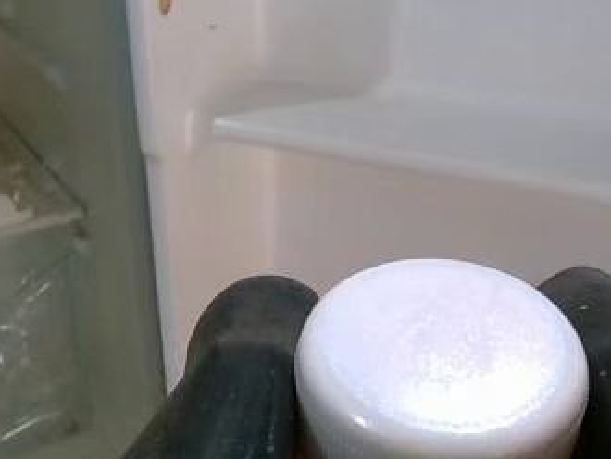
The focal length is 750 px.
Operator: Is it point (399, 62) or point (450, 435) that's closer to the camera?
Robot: Point (450, 435).
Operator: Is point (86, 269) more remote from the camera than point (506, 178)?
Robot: Yes.
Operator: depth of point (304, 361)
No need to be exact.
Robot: Approximately 3 inches.
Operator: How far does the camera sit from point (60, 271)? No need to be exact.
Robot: Close to 24 inches.
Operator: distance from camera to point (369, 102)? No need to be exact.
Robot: Roughly 14 inches.
